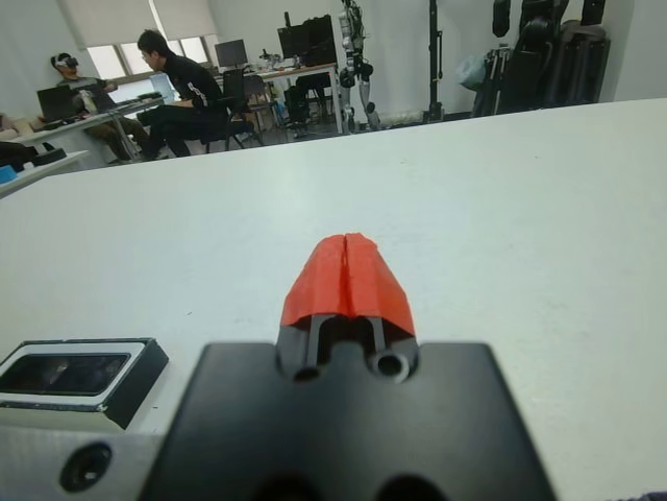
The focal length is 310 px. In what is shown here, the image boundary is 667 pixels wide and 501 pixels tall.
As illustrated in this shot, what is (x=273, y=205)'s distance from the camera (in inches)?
14.93

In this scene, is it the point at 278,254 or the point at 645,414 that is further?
the point at 278,254

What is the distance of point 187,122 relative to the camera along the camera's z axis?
8.001 feet

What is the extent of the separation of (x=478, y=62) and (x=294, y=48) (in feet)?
5.783

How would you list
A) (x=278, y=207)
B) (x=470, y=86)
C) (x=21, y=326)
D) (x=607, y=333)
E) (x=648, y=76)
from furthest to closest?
(x=470, y=86), (x=648, y=76), (x=278, y=207), (x=21, y=326), (x=607, y=333)

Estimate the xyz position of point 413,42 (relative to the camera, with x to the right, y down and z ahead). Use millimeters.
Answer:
(589, -1932, 2623)

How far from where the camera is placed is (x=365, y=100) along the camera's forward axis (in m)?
2.604

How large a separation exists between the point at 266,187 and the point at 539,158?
0.353 meters

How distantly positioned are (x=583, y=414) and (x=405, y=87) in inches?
126.93

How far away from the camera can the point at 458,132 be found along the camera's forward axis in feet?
1.705

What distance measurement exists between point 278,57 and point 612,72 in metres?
2.880

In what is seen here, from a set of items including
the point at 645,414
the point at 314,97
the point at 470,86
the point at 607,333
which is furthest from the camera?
the point at 314,97

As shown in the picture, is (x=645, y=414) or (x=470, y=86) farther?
(x=470, y=86)

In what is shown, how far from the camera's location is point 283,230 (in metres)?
0.319

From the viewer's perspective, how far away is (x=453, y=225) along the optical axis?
0.276 metres

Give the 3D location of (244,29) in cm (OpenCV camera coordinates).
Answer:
(-106.7, -258.0, 331.1)

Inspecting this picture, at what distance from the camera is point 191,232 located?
351mm

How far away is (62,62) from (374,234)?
13.432ft

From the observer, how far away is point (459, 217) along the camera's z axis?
28.7 centimetres

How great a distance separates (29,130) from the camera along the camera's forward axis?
7.696ft

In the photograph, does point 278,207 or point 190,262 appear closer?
point 190,262

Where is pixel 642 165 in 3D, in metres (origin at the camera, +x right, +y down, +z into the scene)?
(0.317, -0.111, 0.322)

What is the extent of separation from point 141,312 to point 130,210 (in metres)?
0.278
